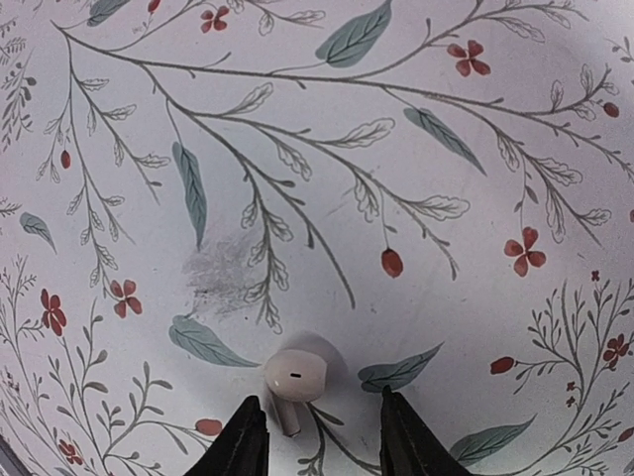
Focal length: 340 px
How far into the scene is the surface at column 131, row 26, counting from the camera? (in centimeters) About 10.3cm.
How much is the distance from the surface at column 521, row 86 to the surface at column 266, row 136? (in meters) Somewhere around 0.083m.
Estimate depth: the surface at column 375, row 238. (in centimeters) Roughly 9.4cm.
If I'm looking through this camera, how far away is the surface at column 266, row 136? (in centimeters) Maybe 9.7cm.
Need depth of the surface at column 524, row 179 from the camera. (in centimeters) It's 8.8cm away.
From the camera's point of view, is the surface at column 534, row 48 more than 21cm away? no
